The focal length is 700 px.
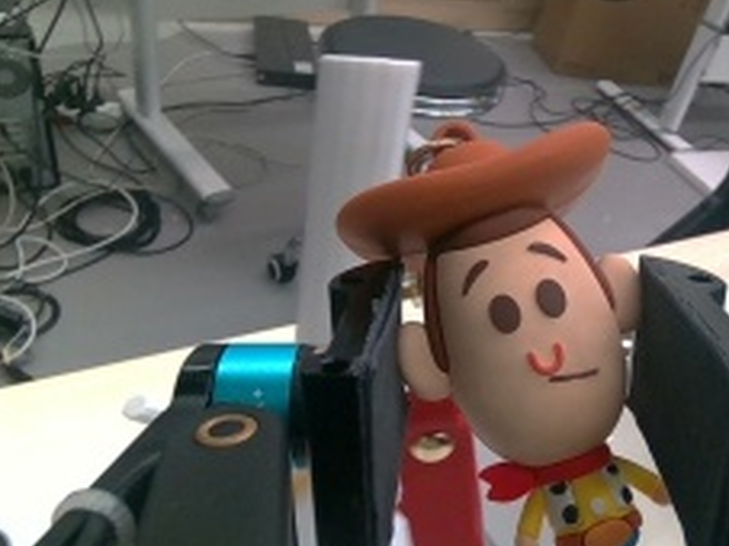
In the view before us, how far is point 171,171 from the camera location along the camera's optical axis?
1.751 metres

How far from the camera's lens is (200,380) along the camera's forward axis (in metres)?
0.091

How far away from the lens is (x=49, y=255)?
1.481 m

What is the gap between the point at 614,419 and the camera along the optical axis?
0.331 ft

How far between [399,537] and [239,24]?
244.4 centimetres

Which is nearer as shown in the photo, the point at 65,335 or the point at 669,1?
the point at 65,335

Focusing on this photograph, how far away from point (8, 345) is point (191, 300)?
0.318 m

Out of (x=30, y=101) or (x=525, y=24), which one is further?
(x=525, y=24)

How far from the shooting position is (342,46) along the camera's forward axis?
3.841 ft

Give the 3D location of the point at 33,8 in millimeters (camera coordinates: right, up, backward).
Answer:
(-993, 804, -2320)

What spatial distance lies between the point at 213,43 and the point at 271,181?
0.796 metres

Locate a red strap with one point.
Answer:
[451,537]

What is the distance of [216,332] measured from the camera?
1379mm

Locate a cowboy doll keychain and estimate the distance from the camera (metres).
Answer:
[534, 345], 0.096 metres

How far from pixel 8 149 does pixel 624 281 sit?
1.601 metres

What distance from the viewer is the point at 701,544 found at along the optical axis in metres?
0.083

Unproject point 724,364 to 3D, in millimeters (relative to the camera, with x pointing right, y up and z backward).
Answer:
(43, -11, -78)

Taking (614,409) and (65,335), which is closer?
(614,409)

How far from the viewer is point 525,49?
2797 millimetres
